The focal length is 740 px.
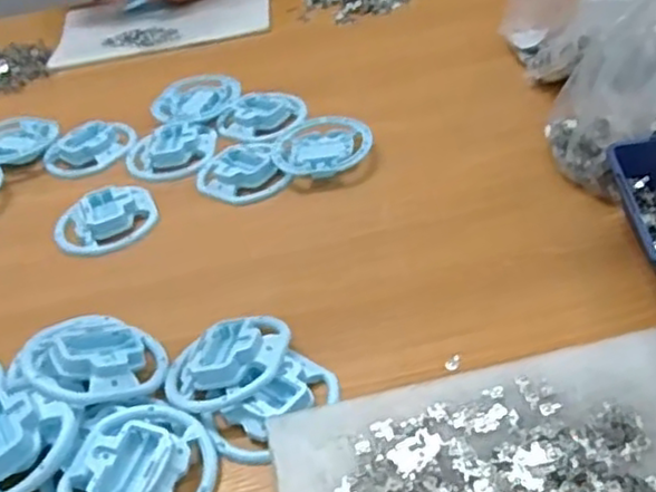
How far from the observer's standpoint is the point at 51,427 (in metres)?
0.550

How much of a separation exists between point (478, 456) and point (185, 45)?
2.525 feet

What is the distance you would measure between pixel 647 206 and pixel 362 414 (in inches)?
12.16

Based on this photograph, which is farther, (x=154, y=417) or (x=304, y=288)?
(x=304, y=288)

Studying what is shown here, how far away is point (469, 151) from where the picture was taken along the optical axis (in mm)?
753

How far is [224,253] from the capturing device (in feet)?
2.382

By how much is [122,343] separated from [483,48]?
0.549 meters

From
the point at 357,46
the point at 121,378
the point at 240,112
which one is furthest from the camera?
the point at 357,46

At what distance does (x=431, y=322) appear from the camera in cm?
59.9

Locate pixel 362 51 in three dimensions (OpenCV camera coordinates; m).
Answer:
(0.049, -0.249, 0.985)

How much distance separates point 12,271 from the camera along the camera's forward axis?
0.763 m

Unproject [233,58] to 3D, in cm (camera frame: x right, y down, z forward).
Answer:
(-11.8, -24.4, 102.4)

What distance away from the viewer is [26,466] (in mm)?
529

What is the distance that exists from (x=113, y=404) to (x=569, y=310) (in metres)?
0.362

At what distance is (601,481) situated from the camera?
451mm

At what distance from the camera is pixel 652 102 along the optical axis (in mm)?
675

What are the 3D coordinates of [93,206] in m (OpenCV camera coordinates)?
(-0.228, -0.036, 0.776)

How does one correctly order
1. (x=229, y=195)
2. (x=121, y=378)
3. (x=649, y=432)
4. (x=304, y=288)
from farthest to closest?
1. (x=229, y=195)
2. (x=304, y=288)
3. (x=121, y=378)
4. (x=649, y=432)

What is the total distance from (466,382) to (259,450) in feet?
0.521

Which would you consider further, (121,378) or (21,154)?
(21,154)

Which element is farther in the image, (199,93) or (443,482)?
(199,93)

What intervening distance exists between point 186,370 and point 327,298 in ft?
0.446

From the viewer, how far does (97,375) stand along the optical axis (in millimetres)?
569
